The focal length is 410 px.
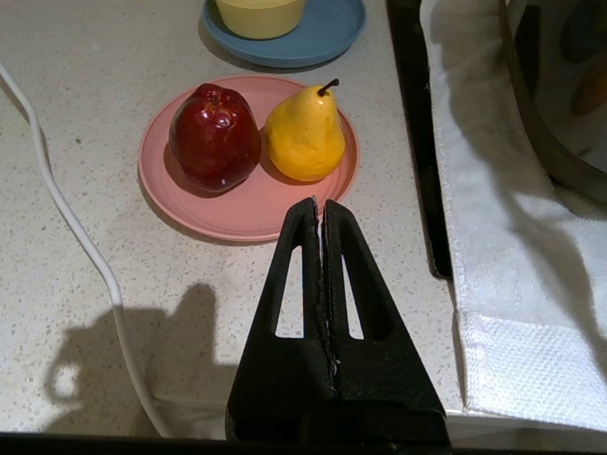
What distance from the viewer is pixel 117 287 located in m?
0.32

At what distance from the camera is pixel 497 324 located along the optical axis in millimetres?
326

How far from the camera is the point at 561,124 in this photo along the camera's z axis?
1.131 feet

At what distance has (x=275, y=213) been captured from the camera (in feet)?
1.18

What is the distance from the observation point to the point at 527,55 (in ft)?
1.22

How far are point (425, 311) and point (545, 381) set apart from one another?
0.10 m

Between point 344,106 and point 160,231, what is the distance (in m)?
0.23

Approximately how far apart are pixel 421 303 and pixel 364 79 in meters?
0.27

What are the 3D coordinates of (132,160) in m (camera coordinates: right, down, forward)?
(-0.166, -0.065, 0.388)

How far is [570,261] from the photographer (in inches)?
13.76

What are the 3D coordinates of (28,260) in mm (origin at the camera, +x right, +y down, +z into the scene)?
(-229, 27, 325)

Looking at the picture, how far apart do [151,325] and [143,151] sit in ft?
0.51

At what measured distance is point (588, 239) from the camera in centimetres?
36.1

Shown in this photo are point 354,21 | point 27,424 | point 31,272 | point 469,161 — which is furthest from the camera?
point 354,21

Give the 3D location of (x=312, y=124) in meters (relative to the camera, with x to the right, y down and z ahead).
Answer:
(0.007, -0.082, 0.329)

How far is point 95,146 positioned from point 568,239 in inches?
17.28

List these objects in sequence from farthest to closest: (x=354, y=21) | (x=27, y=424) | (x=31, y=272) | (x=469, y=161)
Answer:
(x=354, y=21) > (x=469, y=161) > (x=31, y=272) > (x=27, y=424)

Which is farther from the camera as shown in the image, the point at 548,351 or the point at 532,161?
the point at 532,161

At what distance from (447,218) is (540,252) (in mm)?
79

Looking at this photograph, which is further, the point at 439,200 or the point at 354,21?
the point at 354,21

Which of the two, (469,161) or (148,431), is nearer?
(148,431)

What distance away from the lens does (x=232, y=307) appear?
12.46 inches

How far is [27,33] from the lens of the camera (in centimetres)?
48.1
